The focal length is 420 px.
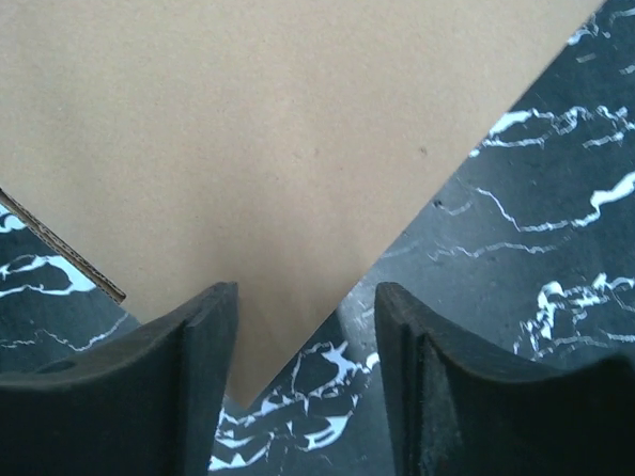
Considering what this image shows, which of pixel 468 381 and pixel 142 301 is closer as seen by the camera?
pixel 468 381

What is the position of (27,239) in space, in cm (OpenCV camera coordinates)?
(-14.4, 0.1, 20.9)

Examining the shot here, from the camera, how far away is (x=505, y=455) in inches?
2.20

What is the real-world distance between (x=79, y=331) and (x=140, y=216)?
3.90 inches

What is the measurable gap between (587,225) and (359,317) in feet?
0.460

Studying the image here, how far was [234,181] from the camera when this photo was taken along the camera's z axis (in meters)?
0.152

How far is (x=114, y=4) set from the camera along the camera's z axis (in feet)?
0.496

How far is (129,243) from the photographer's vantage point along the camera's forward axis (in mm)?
150

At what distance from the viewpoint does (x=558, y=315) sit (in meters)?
0.232

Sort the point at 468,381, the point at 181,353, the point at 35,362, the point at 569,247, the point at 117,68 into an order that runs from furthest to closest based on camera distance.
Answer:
the point at 569,247, the point at 35,362, the point at 117,68, the point at 181,353, the point at 468,381

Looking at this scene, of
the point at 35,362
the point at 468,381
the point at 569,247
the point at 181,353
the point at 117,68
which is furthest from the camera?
the point at 569,247

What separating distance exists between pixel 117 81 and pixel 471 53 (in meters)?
0.132

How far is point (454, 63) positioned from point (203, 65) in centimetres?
9.4

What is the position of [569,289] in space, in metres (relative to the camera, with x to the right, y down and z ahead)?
(0.142, 0.029, 0.232)

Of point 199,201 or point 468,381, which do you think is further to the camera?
point 199,201

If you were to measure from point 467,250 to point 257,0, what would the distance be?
0.158 m

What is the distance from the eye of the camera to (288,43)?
0.154 meters

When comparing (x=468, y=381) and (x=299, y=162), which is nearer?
(x=468, y=381)

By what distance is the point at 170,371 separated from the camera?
84mm

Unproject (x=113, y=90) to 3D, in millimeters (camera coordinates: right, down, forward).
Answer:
(-72, -53, 150)

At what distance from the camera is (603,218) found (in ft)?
0.770

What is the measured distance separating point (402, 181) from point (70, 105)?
12.4 cm

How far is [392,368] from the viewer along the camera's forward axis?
117mm
